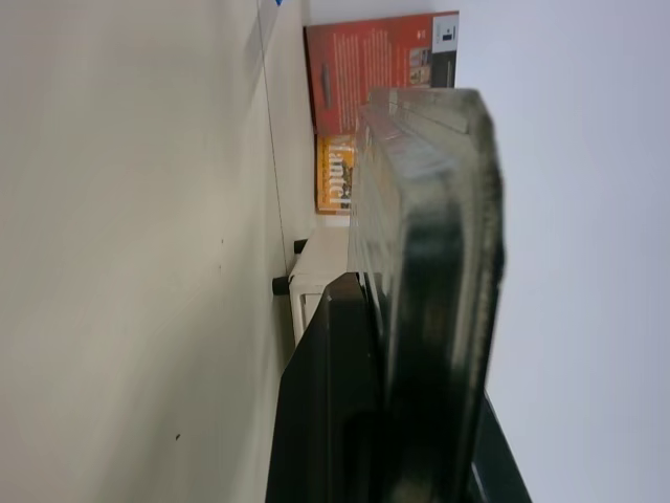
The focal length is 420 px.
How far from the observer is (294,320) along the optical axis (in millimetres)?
281

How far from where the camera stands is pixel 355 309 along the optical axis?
7.1cm

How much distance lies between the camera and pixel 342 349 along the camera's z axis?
64mm

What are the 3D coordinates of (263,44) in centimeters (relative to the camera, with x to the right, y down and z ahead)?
(-4.8, -14.0, 27.5)

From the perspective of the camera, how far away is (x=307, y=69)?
0.496m

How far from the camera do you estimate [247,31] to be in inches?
9.30

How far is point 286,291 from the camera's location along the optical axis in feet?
0.911

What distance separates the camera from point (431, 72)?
0.510m

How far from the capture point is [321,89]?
1.680 feet

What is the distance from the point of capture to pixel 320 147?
21.04 inches

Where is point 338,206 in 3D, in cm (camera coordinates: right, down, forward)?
(0.5, -6.2, 55.5)
